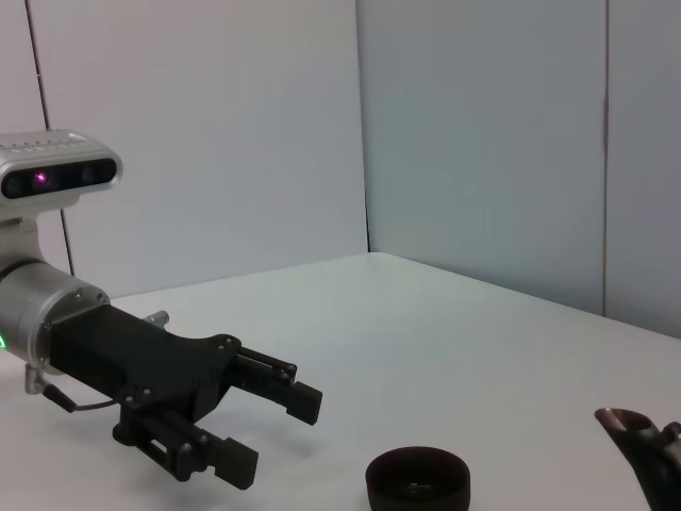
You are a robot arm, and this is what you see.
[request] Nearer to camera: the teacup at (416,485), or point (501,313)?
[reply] The teacup at (416,485) is nearer.
